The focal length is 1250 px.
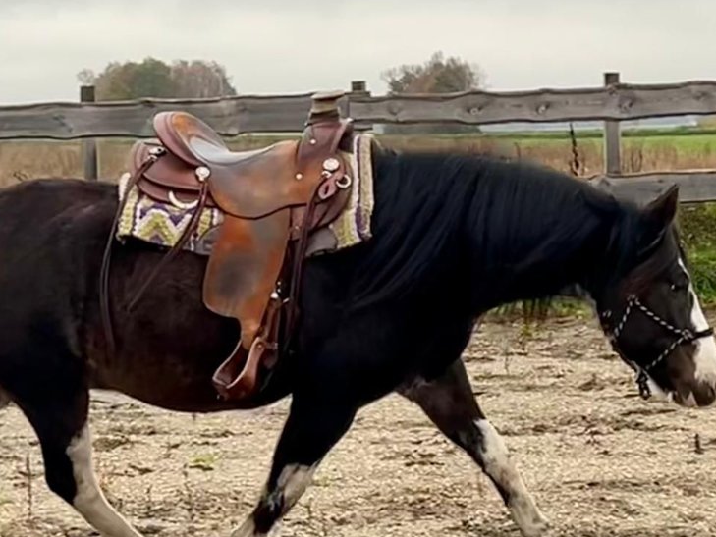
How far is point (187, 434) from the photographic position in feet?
21.0

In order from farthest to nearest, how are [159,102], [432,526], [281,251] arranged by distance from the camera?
[159,102] > [432,526] > [281,251]

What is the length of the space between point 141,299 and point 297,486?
765 millimetres

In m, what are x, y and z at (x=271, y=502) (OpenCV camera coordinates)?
(-0.27, 0.73, 3.88)

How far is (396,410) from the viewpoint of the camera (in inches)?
271

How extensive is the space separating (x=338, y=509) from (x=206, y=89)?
22.2ft

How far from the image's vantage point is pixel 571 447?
5948 mm

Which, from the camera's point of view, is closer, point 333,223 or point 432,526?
point 333,223

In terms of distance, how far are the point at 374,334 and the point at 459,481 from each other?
5.56 feet

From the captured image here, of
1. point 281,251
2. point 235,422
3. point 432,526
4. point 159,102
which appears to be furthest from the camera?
point 159,102

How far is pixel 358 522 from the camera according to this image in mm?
4746

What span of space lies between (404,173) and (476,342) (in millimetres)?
4981

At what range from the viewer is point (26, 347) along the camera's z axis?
3.89 m

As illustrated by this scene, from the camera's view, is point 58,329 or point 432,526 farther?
point 432,526

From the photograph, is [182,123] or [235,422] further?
[235,422]

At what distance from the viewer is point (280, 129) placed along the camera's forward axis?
32.8 ft

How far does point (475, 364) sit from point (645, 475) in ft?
9.12

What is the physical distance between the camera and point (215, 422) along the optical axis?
6739 millimetres

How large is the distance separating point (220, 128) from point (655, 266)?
642cm

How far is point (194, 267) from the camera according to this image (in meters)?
3.91

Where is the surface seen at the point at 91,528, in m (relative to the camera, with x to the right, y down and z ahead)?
(-1.02, 1.00, 4.70)

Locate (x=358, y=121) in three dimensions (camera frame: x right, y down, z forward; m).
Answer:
(0.00, -1.18, 10.11)

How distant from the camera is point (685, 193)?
9893 millimetres
